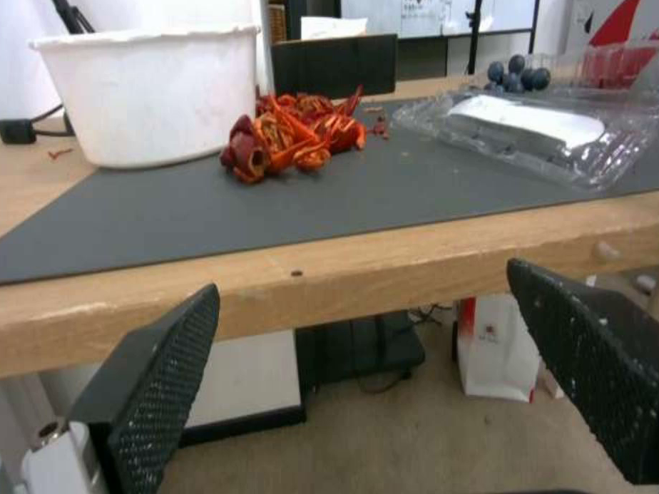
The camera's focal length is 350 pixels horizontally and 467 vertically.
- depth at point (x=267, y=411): 1056 millimetres.
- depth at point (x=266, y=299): 171 millimetres.
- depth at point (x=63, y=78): 312 millimetres.
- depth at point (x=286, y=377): 1025 millimetres.
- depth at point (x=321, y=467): 967 millimetres.
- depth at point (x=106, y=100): 312 millimetres.
